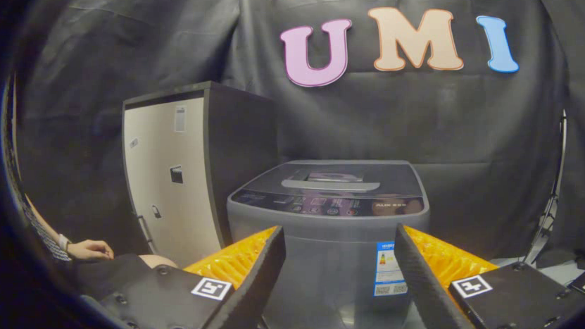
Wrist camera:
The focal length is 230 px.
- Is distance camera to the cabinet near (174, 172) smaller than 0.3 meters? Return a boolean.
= false
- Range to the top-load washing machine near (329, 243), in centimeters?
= 26.8
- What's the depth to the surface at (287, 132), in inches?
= 29.5
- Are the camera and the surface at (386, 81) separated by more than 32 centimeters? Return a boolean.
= true
